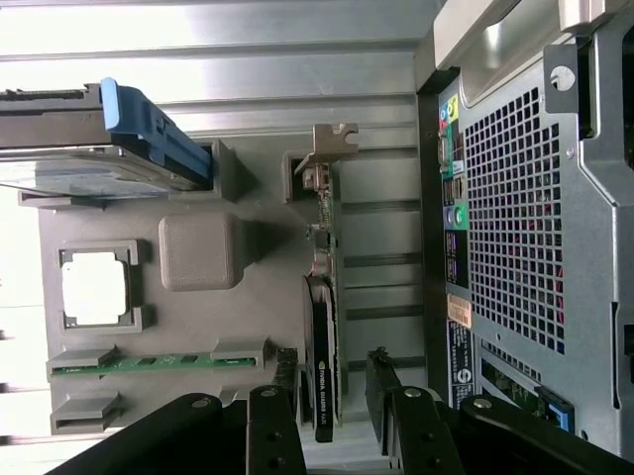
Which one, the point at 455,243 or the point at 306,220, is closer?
the point at 455,243

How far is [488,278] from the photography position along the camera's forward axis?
8.47 inches

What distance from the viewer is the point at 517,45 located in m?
0.177

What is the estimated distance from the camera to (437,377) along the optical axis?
28.1 cm

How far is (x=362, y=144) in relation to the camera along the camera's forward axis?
0.289m

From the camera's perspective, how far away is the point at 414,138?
0.289 metres

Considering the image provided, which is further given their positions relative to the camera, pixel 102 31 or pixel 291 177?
pixel 102 31

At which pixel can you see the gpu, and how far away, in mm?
(325, 336), 210 mm

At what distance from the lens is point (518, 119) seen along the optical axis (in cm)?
17.8

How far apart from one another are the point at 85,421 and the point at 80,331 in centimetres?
6.1

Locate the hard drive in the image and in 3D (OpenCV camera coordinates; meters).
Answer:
(99, 148), at (-0.075, -0.032, 0.134)

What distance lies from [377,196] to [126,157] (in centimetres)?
18.6

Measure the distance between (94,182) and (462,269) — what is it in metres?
0.217

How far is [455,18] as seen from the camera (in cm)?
20.1

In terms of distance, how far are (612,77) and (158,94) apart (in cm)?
27.0

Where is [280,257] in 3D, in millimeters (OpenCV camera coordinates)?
(-26, 12, 286)

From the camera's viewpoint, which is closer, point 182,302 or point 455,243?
point 455,243

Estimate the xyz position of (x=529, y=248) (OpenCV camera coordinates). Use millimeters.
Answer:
(95, 3, 173)

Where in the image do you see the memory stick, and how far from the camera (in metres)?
(149, 363), 0.267 metres

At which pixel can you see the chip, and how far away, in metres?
(97, 287), 0.264 metres

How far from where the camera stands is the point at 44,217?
0.278 metres
